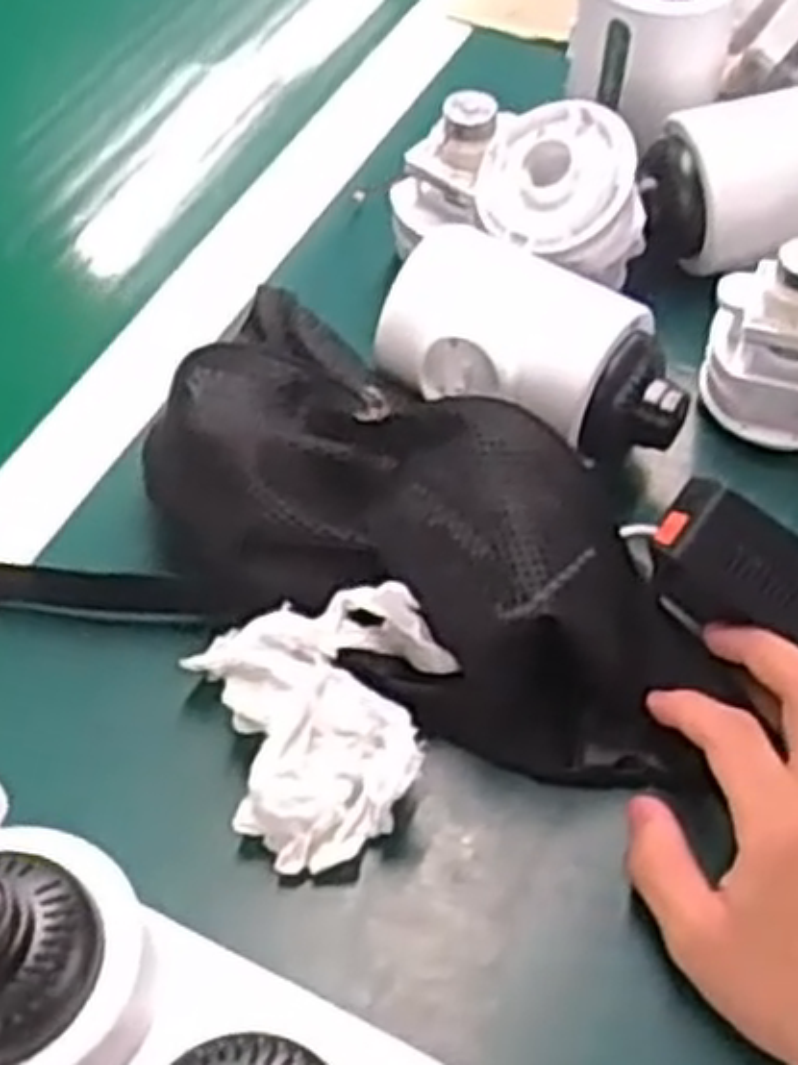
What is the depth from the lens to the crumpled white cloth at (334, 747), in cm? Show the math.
Edges: (272, 610), (353, 861)
Actual size across the line of sight ≈ 9.3 cm
Apparent size = √((353 − 272)² + (861 − 610)²) = 264 px
Focal length ≈ 1370 px
Distance from the camera = focal length × actual size ÷ apparent size = 1370 × 9.3 ÷ 264 = 48.3 cm
